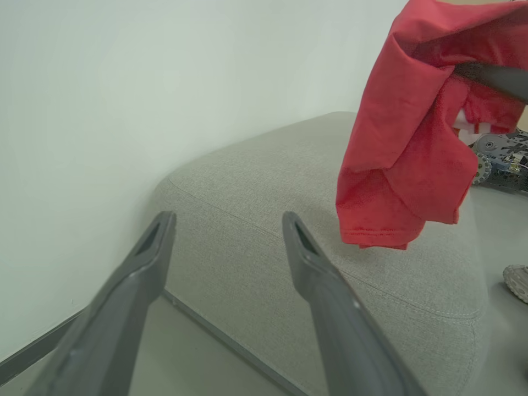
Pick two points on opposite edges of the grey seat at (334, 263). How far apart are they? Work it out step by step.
True span ≈ 52.2 cm
Edge pixels: (168, 292), (474, 240)
Span in the image = √((474 - 168)² + (292 - 240)²) = 310 px
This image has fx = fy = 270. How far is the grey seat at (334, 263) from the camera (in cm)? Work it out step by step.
Distance = focal length · true span / span in the image = 270 · 52.2 / 310 = 45.5 cm
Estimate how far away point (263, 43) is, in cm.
63.9
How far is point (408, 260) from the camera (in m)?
0.338
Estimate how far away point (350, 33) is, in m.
1.003
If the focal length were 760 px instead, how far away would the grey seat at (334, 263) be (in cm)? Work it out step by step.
Distance = focal length · true span / span in the image = 760 · 52.2 / 310 = 128.0 cm
